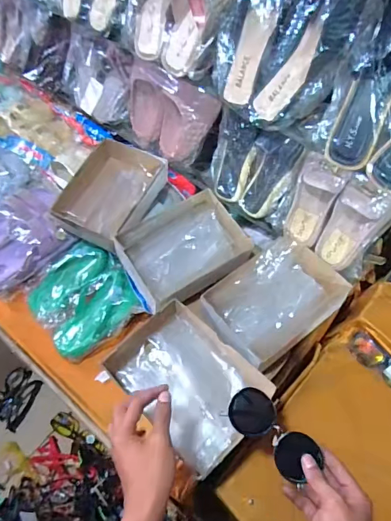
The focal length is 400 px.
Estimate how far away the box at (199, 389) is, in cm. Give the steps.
Endpoints: (131, 333), (240, 441)
Real size ≈ 25.0 cm
Size in pixels = sqrt((240 - 131)^2 + (441 - 333)^2) = 153 px
Depth = focal length * real size / size in pixels = 400 * 25.0 / 153 = 65.4 cm
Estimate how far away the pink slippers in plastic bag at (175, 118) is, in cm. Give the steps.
Endpoints: (131, 69), (218, 116)
Real size ≈ 21.0 cm
Size in pixels = sqrt((218 - 131)^2 + (116 - 69)^2) = 99 px
Depth = focal length * real size / size in pixels = 400 * 21.0 / 99 = 84.8 cm
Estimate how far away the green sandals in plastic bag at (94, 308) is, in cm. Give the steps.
Endpoints: (38, 321), (119, 261)
Real size ≈ 20.4 cm
Size in pixels = sqrt((119 - 38)^2 + (321 - 261)^2) = 101 px
Depth = focal length * real size / size in pixels = 400 * 20.4 / 101 = 80.8 cm
